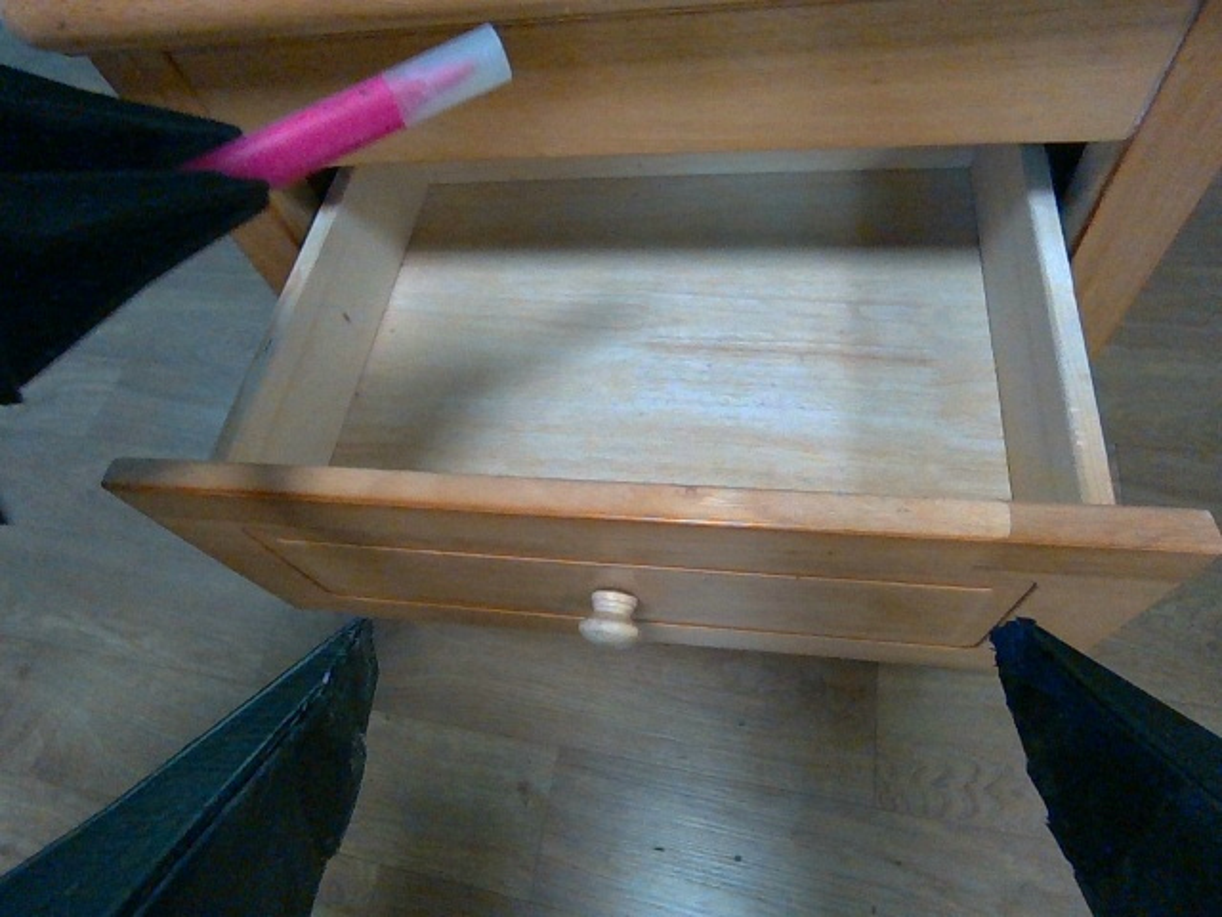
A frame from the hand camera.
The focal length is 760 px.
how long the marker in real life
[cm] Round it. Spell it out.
eight centimetres
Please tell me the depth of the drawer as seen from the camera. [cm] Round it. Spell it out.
twenty-four centimetres
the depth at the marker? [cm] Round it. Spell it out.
twenty centimetres
